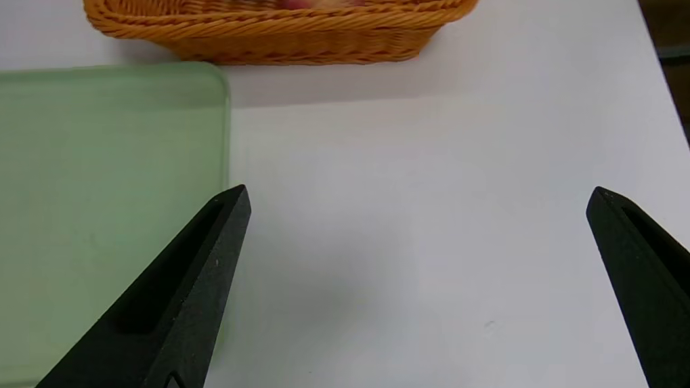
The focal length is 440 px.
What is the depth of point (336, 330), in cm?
33.0
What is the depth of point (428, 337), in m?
0.329
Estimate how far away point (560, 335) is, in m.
0.331
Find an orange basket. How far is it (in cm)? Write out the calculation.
Location: (214, 27)
Opposite edges: (89, 19), (457, 19)
Size in the image = 457 - 89 = 368 px
True size ~ 27.1 cm
Depth = focal length * true size / size in the image = 440 * 27.1 / 368 = 32.4 cm
